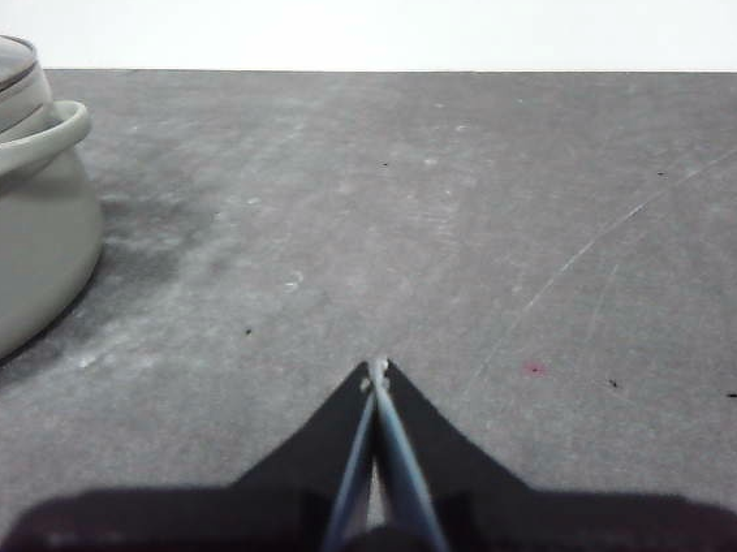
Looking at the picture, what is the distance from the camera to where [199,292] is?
1.219 feet

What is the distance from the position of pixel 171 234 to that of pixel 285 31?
0.435m

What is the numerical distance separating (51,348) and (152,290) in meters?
0.066

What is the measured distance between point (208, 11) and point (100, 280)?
0.515m

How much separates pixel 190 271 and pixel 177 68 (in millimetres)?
540

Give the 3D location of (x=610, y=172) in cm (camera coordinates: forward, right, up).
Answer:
(47.2, 19.5, 8.4)

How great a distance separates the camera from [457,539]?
64mm

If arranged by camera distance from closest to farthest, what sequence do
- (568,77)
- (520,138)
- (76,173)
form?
(76,173) < (520,138) < (568,77)

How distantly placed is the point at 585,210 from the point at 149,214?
0.331 meters

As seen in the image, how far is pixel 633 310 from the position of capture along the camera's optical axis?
1.076ft

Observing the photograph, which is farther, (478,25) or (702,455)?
(478,25)

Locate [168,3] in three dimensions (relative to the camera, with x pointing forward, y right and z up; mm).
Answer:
(771, -263, 359)

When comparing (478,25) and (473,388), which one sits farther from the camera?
(478,25)

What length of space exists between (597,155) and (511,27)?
10.68 inches

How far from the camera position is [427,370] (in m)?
0.301

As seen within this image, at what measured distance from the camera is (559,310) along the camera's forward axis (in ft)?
1.092

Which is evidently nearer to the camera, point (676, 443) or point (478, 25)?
point (676, 443)

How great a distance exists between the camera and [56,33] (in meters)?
0.835

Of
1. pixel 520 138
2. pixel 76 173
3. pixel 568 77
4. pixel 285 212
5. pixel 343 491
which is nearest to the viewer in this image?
pixel 343 491

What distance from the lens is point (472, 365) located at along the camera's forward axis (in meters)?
0.302

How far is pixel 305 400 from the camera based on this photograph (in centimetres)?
29.0

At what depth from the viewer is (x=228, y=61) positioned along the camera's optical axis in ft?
2.627

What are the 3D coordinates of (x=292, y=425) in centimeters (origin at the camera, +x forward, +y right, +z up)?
(27.7, -3.6, -7.0)
